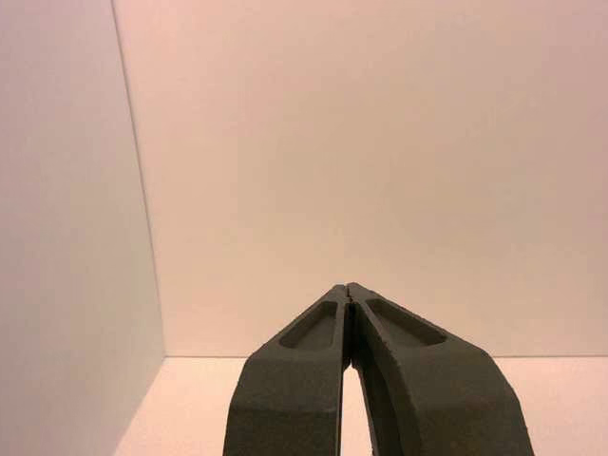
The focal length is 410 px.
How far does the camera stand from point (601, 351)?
66.9 centimetres

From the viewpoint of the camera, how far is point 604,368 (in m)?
0.638

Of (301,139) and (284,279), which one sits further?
(284,279)

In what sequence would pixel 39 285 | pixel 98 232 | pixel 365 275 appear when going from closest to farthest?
1. pixel 39 285
2. pixel 98 232
3. pixel 365 275

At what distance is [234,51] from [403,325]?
1.735 feet

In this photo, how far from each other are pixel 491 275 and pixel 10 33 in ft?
2.182

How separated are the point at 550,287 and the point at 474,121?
0.299m

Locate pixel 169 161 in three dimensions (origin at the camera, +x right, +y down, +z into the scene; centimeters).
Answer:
(-19.3, -9.7, 60.3)

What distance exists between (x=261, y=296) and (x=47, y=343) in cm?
30.5

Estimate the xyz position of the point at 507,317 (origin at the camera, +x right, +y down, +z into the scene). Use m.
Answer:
(0.333, 0.147, 0.656)

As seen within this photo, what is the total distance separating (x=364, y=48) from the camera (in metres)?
0.532

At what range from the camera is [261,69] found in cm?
55.1

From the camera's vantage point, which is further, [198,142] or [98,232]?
[198,142]

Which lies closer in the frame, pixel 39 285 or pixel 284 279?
pixel 39 285

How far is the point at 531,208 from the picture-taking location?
59.1cm

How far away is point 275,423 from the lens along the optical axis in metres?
0.070

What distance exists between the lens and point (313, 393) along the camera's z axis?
7.3cm

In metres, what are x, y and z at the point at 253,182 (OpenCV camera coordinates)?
(-0.073, -0.066, 0.603)

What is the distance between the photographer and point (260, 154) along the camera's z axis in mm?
589

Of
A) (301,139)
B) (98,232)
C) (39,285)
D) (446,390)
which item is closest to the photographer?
(446,390)

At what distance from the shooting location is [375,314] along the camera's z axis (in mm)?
108

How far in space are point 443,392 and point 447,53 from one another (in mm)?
548

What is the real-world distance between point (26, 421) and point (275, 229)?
1.202 feet
